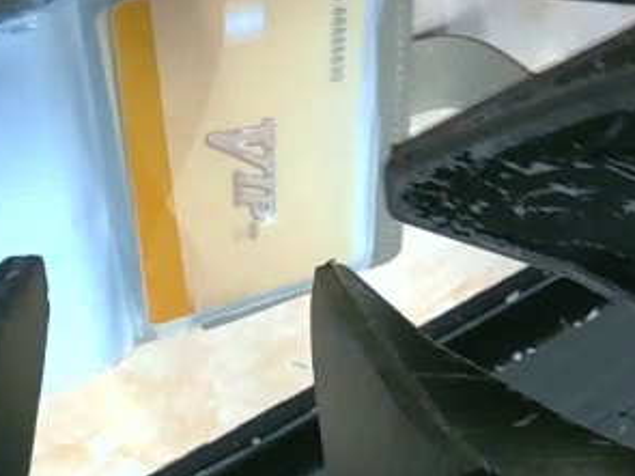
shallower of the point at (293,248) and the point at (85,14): The point at (85,14)
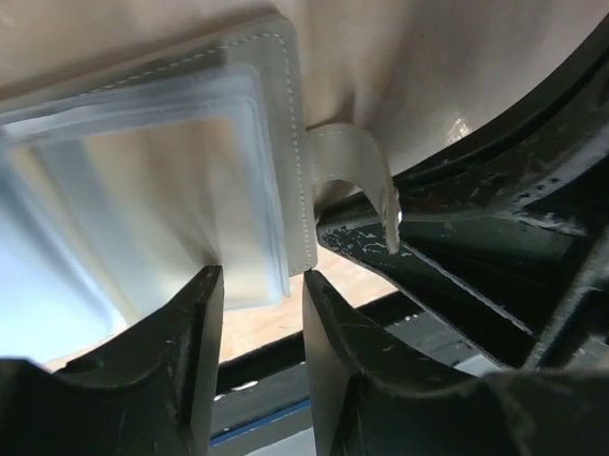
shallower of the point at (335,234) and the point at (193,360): The point at (193,360)
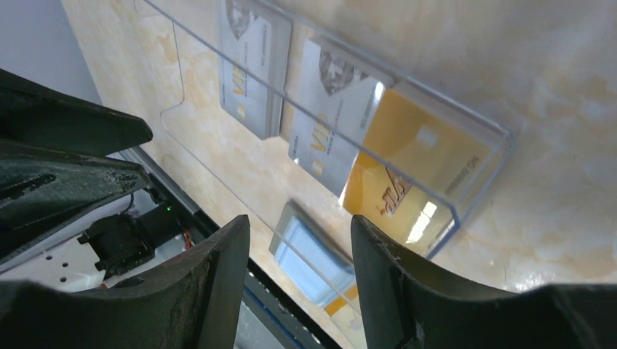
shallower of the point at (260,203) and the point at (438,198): The point at (438,198)
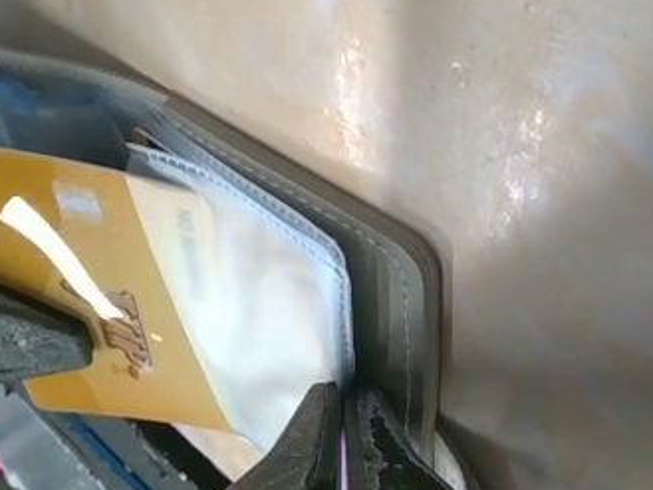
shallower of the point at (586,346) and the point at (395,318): The point at (586,346)
